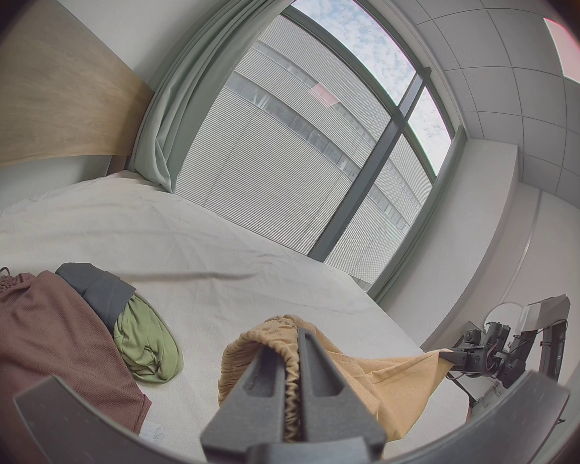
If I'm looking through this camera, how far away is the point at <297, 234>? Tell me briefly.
Maybe 1.46 meters.

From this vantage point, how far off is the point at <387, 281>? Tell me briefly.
Roughly 1.83 meters.

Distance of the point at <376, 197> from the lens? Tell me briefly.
Looks like 1.56 meters.

